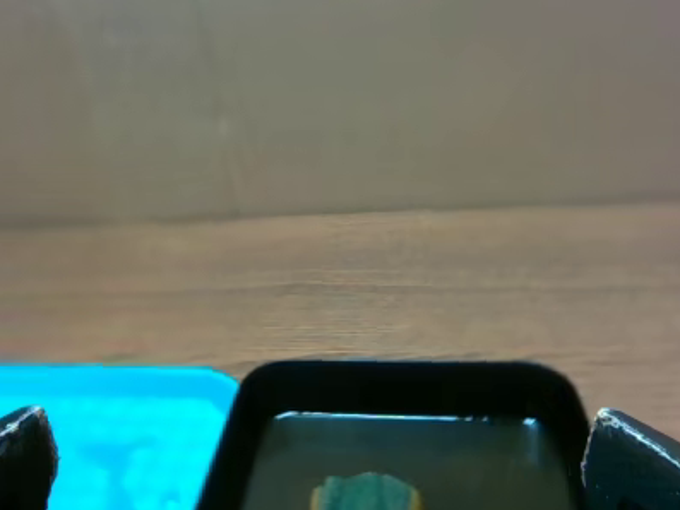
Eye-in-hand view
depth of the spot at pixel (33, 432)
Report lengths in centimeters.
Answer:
approximately 8.8 centimeters
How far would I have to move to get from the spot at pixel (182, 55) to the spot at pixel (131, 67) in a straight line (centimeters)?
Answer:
approximately 5.9 centimeters
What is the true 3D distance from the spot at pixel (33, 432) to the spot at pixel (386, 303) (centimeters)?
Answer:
approximately 39.7 centimeters
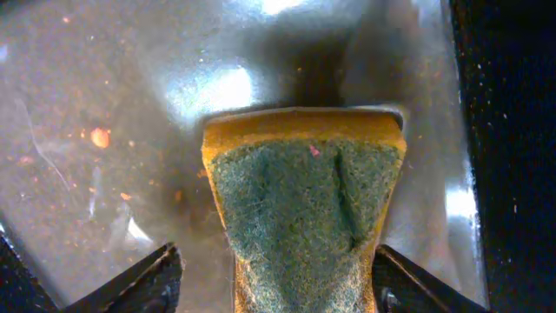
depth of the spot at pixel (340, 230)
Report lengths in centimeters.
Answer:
approximately 7.4 centimeters
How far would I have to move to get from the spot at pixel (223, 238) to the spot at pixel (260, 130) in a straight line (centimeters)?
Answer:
approximately 4.9 centimeters
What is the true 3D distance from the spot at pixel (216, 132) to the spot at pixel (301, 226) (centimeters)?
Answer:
approximately 3.4 centimeters
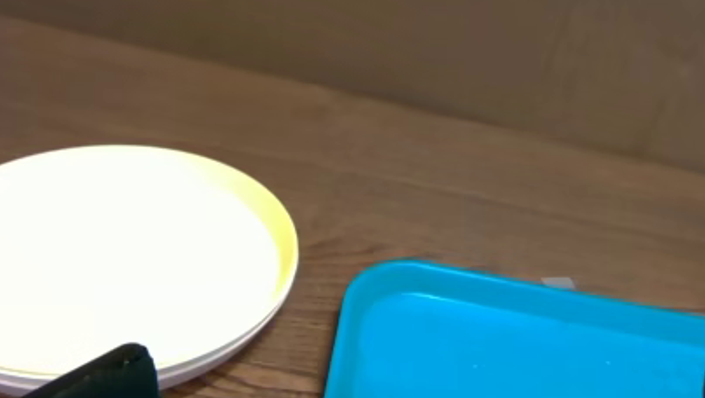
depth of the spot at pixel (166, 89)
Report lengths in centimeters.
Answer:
approximately 54.2 centimeters
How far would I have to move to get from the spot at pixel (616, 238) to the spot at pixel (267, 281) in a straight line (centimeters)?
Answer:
approximately 30.7 centimeters
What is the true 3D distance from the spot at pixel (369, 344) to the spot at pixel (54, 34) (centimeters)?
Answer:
approximately 47.3 centimeters
